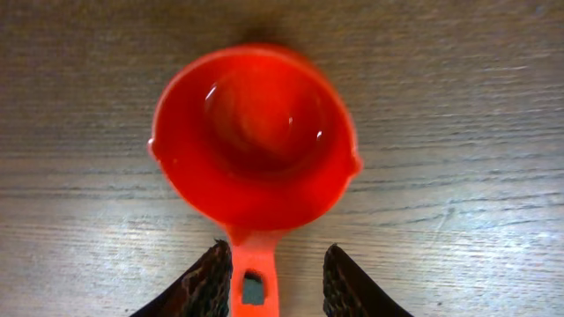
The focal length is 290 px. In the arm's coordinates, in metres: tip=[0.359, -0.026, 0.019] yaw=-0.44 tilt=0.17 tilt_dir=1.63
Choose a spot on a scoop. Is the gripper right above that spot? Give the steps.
Scoop: pixel (253, 140)
Going straight down, the gripper lands at: (286, 217)
Gap right in the image ≈ -0.013 m
Gap up in the image ≈ 0.035 m
Image right, in the arm's axes = (cos(yaw), sin(yaw)) = (cos(-0.44), sin(-0.44)) = (0.905, -0.426)
Image up, in the arm's axes = (-sin(yaw), cos(yaw)) = (0.426, 0.905)
Move = gap right × image right + gap up × image up = -0.013 × (0.905, -0.426) + 0.035 × (0.426, 0.905) = (0.003, 0.037) m
Goal = tip + move = (0.359, -0.026) + (0.003, 0.037) = (0.362, 0.011) m
Length of the move = √(0.003² + 0.037²) = 0.037 m
Lined up (within 0.02 m)? 0.037 ≥ 0.02, so no
